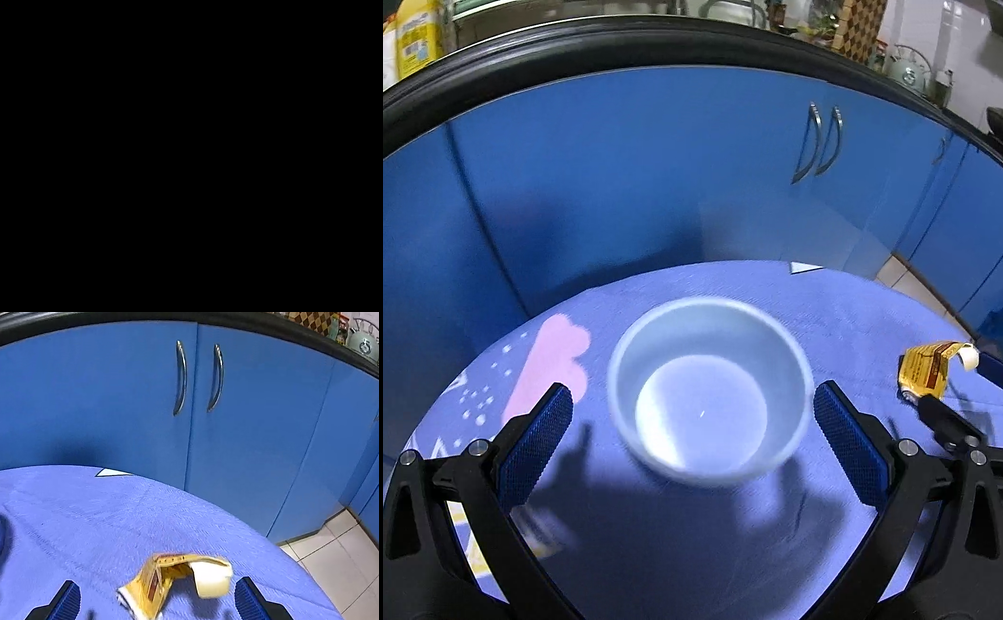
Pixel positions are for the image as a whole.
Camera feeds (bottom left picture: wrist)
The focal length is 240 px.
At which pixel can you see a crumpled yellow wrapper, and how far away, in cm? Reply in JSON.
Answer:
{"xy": [149, 589], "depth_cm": 12.5}

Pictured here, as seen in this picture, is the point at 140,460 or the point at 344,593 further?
the point at 344,593

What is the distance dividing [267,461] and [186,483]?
21.0 centimetres

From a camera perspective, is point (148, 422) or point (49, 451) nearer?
point (49, 451)

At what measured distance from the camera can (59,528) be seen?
17.1 cm

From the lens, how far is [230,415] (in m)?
0.425

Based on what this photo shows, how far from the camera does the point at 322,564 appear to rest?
0.868 meters

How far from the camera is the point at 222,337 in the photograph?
33.1 centimetres

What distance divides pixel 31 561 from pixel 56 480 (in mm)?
96

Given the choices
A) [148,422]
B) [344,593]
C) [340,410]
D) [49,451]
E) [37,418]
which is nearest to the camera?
[37,418]

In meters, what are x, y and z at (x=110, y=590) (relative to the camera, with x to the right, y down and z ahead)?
(-0.051, 0.080, 0.136)

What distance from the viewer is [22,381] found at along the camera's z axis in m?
0.234

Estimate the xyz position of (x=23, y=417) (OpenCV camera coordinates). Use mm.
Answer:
(-209, -76, 259)

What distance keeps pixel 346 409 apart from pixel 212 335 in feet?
1.574

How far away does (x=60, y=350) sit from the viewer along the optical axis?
0.790 ft

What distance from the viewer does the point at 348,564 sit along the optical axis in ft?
2.885

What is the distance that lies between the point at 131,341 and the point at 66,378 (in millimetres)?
94

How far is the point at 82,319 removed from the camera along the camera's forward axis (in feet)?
0.763
